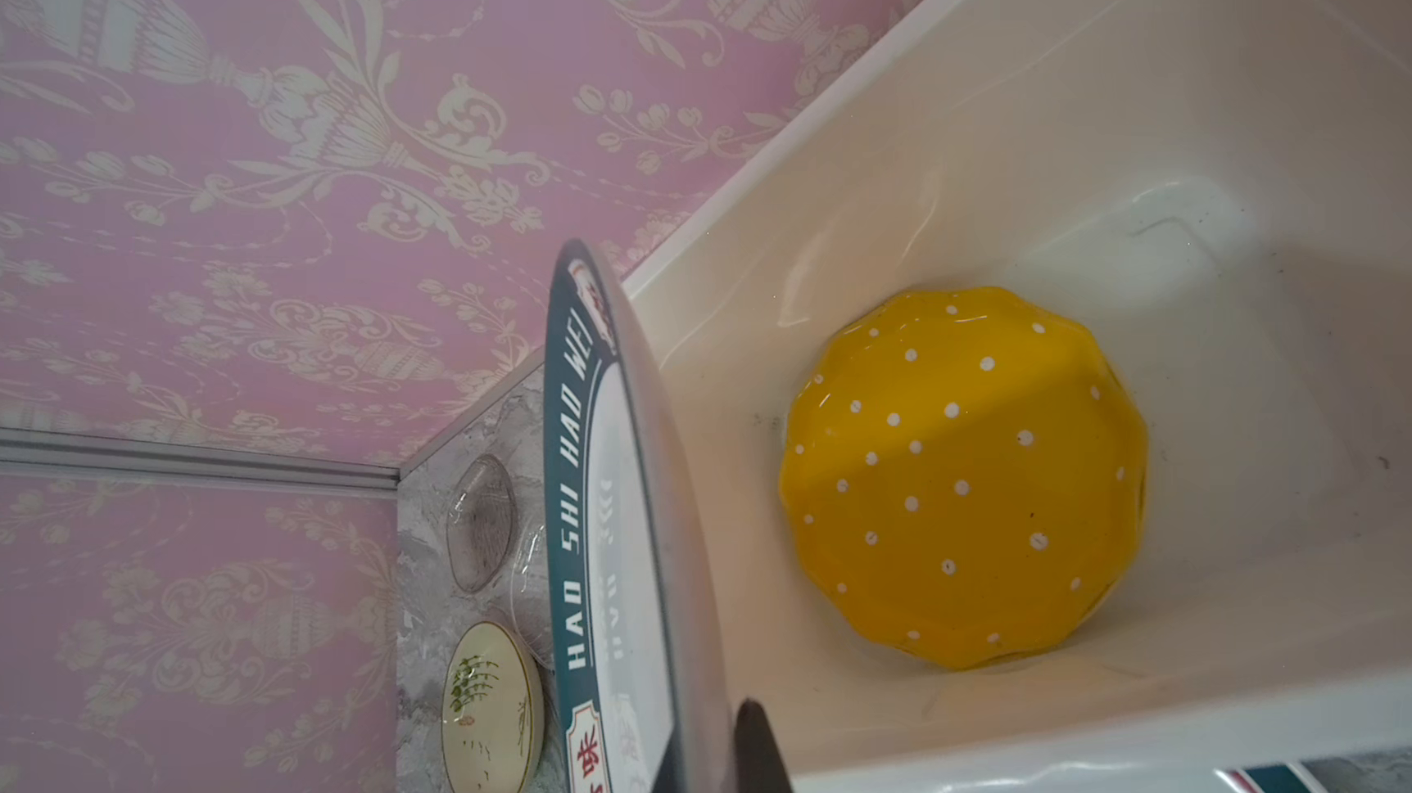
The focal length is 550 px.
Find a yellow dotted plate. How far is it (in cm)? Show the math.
Location: (966, 455)
Opposite edges: (946, 666), (978, 289)
Apparent span = √((978 - 946)² + (666 - 289)²) = 378 px
True span ≈ 19.4 cm
Distance from the camera = focal length · true span / apparent span = 550 · 19.4 / 378 = 28.2 cm
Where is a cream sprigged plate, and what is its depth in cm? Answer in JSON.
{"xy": [491, 727], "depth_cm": 60.6}
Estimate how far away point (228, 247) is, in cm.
47.4
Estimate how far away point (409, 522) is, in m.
0.832
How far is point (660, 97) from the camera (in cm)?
43.4
